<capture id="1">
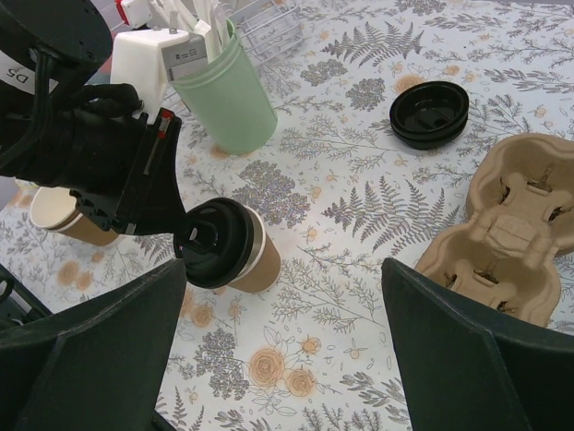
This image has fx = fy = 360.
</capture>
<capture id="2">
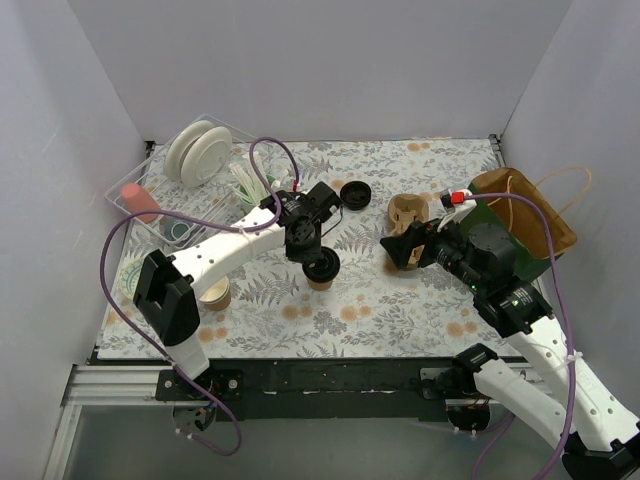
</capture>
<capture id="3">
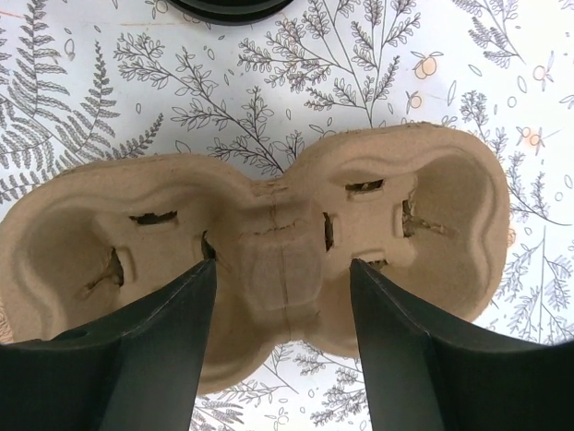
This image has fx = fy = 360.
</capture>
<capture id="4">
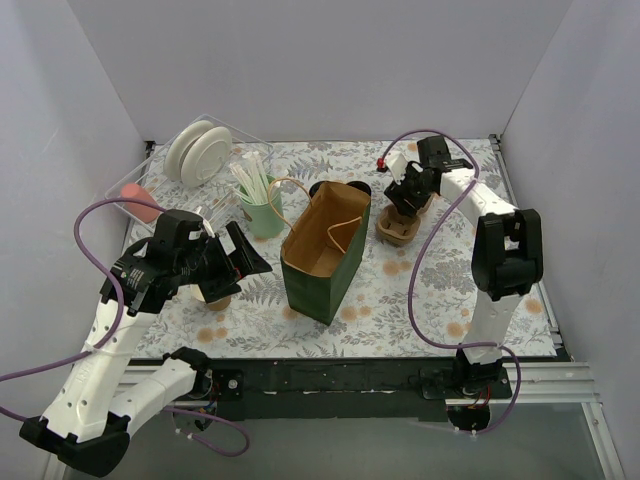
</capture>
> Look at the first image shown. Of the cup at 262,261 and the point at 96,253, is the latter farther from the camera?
yes
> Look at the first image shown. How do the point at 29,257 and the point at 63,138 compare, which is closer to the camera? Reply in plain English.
Of the point at 29,257 and the point at 63,138, the lower depth value goes to the point at 63,138.
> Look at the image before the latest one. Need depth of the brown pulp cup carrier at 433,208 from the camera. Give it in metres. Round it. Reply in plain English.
The depth at the brown pulp cup carrier at 433,208 is 0.18 m.
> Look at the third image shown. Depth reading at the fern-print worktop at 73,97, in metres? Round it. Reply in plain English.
The fern-print worktop at 73,97 sits 0.18 m from the camera.
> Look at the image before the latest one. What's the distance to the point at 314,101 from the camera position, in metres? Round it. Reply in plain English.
The camera is separated from the point at 314,101 by 0.20 m.
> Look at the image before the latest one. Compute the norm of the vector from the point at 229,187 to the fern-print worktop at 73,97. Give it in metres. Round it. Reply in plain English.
The real-world distance between the point at 229,187 and the fern-print worktop at 73,97 is approximately 0.10 m.
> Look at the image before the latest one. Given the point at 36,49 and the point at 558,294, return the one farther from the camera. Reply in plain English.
Checking the point at 36,49 against the point at 558,294, the farther from the camera turns out to be the point at 558,294.
